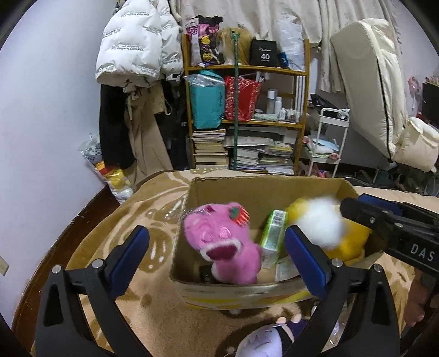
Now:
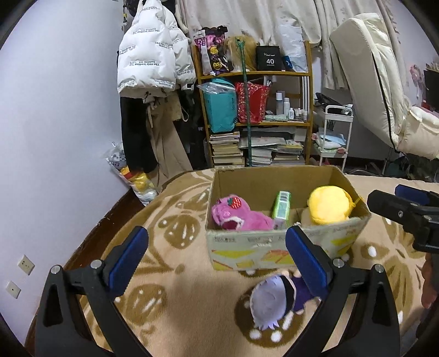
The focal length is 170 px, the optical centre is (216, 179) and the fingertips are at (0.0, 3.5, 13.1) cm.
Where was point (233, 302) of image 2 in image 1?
[213, 346]
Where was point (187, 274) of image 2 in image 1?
[155, 307]
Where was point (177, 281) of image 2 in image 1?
[142, 315]
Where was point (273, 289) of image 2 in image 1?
[266, 349]
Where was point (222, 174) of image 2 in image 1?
[200, 183]
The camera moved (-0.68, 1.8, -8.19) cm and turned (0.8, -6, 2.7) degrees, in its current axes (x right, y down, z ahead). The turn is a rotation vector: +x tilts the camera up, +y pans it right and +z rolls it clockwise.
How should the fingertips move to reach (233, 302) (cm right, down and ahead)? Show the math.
Same point in image 1: (213, 346)
Lens distortion: too large to triangulate
Depth by eye: about 20.7 cm
Right of the camera: about 2.5 cm
Down from the camera: about 18.7 cm
From the fingertips = (right, down, depth) - fingertips = (2.5, 18.7, 20.7) - (0.0, 3.5, 13.1) = (2.5, 15.2, 7.6) cm
Between the fingers? no
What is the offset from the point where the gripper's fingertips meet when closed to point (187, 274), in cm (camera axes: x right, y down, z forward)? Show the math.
Same point in image 1: (155, 307)
Lens distortion: too large to triangulate
Depth by eye: about 25.7 cm
Right of the camera: about -5.1 cm
Down from the camera: about 16.4 cm
From the fingertips = (right, down, depth) - fingertips = (-5.1, 16.4, 25.7) - (0.0, 3.5, 13.1) = (-5.1, 12.9, 12.6) cm
Between the fingers? no
